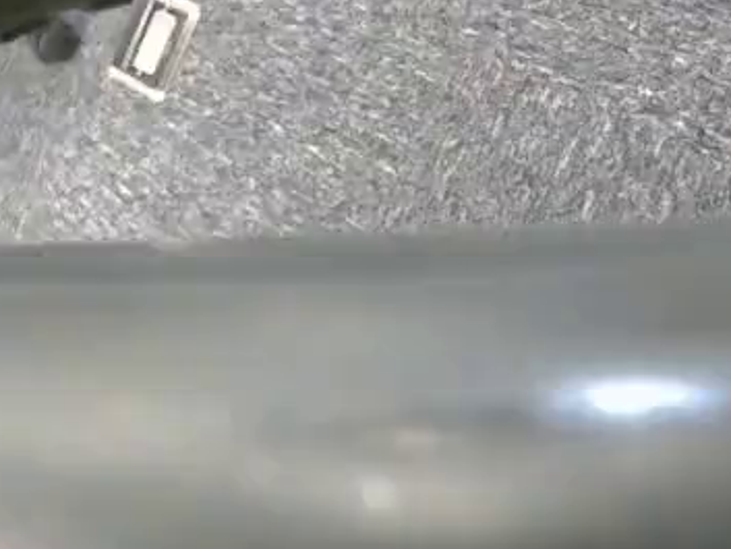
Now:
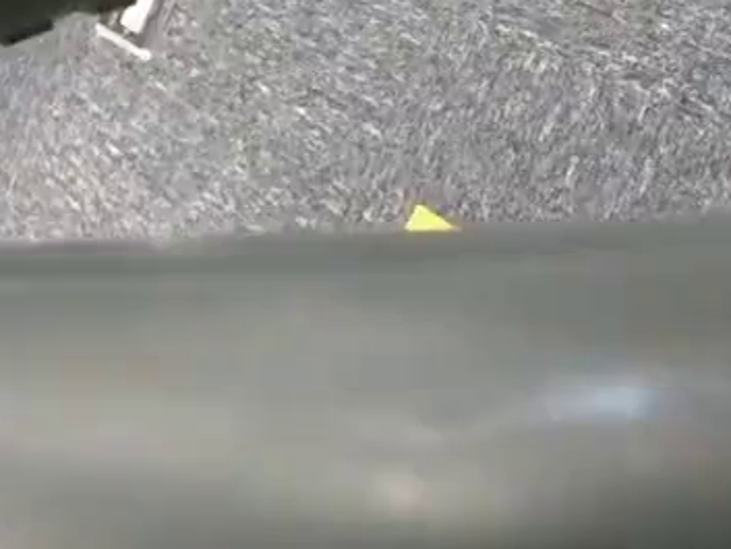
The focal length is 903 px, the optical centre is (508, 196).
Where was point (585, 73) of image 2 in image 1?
[600, 108]
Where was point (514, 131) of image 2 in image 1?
[529, 166]
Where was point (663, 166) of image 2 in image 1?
[681, 199]
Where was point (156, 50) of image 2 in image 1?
[169, 91]
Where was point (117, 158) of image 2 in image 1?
[128, 199]
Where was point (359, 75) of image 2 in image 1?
[373, 113]
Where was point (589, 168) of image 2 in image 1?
[605, 202]
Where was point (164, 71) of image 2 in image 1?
[177, 111]
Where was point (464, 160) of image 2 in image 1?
[479, 196]
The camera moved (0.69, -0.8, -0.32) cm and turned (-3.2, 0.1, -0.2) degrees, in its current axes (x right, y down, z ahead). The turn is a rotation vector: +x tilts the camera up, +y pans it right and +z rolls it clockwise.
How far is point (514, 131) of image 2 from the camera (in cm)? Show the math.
Same point in image 1: (529, 166)
Lens distortion: small
Corrected for the turn = (529, 166) rotated by (3.2, -0.1, 0.2) degrees = (528, 115)
Parallax in y = 115 - 131 = -16 px
Pixels from centre = 115 - 196 = -81 px
Depth = (focal length * move down - pixels from centre * move ahead) / parallax = (903 * (-0.8) - (-81) * (-0.32)) / (-16) = (-722.4 - 25.92) / (-16) = -748.32 / (-16) = 46.8 cm
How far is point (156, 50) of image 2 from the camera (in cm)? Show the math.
Same point in image 1: (169, 91)
Lens distortion: small
Corrected for the turn = (169, 91) rotated by (3.2, -0.1, 0.2) degrees = (165, 38)
Parallax in y = 38 - 50 = -12 px
Pixels from centre = 38 - 196 = -158 px
Depth = (focal length * move down - pixels from centre * move ahead) / parallax = (903 * (-0.8) - (-158) * (-0.32)) / (-12) = (-722.4 - 50.56) / (-12) = -772.96 / (-12) = 64.4 cm
